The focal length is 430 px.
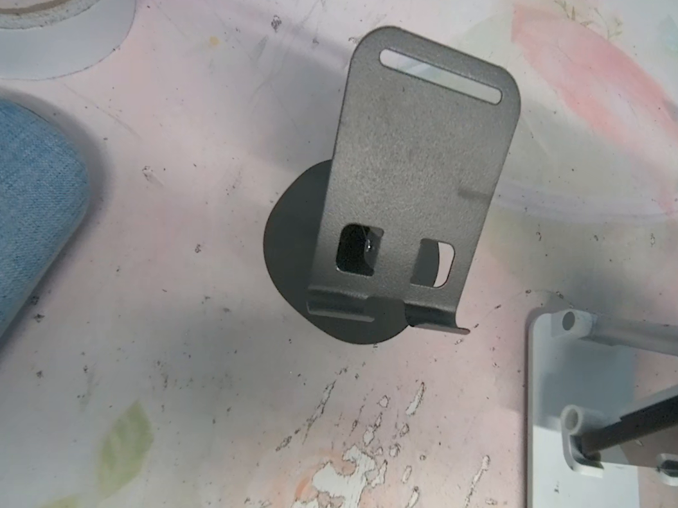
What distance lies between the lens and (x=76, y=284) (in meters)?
0.18

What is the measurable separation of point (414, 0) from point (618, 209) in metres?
0.17

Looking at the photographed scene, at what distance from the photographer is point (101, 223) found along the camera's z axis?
189 millimetres

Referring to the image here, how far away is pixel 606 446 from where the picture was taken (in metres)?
0.15

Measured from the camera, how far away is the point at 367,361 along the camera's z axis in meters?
0.20

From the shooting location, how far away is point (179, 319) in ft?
0.60

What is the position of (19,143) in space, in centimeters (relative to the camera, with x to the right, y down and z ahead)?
(-10.7, -3.3, 16.5)

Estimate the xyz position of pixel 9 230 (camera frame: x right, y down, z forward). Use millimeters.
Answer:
(-107, -5, 156)

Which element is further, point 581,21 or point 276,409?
point 581,21

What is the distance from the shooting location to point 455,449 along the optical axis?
19.1cm

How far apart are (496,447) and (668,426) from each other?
0.08 metres

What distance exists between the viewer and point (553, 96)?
282 millimetres

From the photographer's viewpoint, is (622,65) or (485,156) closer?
(485,156)

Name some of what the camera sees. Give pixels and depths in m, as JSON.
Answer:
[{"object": "white stand", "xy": [574, 499], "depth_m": 0.187}, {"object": "grey phone stand", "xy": [415, 178], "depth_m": 0.146}, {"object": "table", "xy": [180, 406], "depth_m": 0.172}]

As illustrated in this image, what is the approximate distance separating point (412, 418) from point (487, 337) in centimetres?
5.7

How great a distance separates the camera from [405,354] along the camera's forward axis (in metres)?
0.20

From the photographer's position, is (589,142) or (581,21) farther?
(581,21)

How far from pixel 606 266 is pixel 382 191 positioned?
0.599 ft
